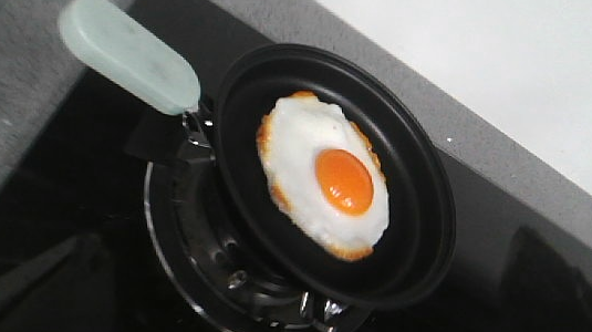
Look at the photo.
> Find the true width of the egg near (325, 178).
96 millimetres.
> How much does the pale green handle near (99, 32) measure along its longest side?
65 millimetres.
